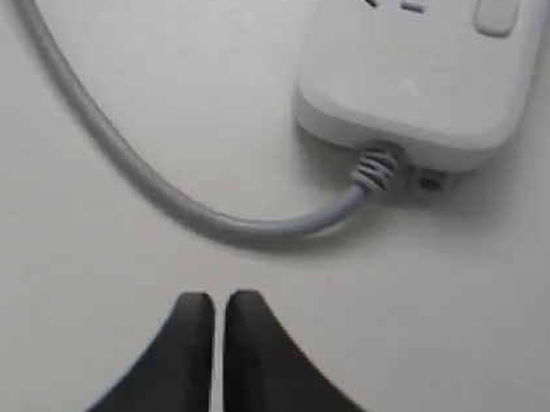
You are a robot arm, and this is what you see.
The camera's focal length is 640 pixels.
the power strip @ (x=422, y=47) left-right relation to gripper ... Right.
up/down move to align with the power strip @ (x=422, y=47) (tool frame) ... 4.2 centimetres up.
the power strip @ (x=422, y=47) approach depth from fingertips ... 11.0 centimetres.
